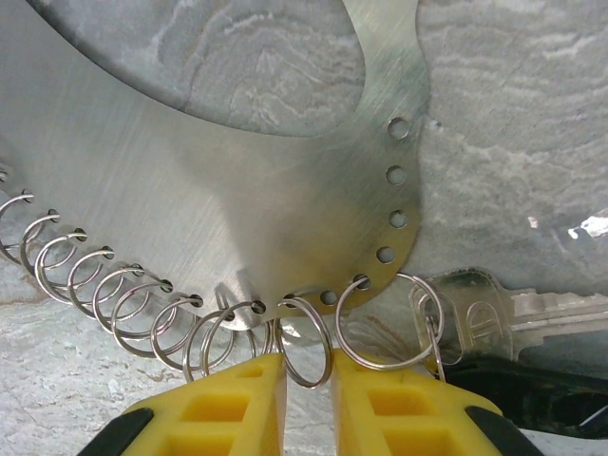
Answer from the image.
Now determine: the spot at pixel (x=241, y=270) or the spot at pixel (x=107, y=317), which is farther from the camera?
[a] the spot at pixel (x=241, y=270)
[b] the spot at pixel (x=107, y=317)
[b] the spot at pixel (x=107, y=317)
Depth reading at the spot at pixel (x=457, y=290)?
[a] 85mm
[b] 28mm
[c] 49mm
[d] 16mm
[a] 85mm
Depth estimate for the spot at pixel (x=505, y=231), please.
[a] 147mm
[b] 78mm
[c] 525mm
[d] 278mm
[b] 78mm
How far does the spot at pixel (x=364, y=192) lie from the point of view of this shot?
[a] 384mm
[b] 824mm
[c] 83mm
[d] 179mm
[c] 83mm
